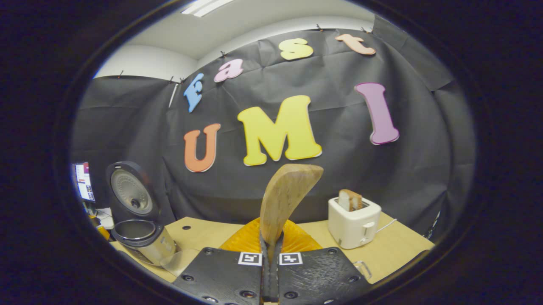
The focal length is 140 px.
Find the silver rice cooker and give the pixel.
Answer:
(142, 239)

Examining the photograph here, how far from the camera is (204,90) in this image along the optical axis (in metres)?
0.79

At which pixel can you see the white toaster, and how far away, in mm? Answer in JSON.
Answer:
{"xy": [354, 225], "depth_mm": 302}

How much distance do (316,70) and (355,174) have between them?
0.60 m

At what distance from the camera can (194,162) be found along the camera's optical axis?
2.546 ft

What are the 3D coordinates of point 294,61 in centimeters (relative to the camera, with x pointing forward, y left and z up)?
(56.0, -13.9, 64.9)

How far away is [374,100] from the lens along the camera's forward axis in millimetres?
416

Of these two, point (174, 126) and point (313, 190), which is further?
point (174, 126)

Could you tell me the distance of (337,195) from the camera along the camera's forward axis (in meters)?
0.53

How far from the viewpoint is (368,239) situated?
0.942 ft

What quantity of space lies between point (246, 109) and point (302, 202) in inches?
22.85

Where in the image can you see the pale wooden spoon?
(285,199)

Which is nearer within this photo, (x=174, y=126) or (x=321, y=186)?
(x=321, y=186)

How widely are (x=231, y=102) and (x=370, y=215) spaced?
85.2 centimetres

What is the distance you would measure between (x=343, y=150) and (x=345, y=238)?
371mm

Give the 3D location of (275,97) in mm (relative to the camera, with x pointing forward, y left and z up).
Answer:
(596, -32, 365)

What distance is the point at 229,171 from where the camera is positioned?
26.94 inches

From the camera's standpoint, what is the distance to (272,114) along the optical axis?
0.60m

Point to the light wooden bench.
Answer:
[398, 250]

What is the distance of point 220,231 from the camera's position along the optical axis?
1.975 feet

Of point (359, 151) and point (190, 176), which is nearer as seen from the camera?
point (359, 151)
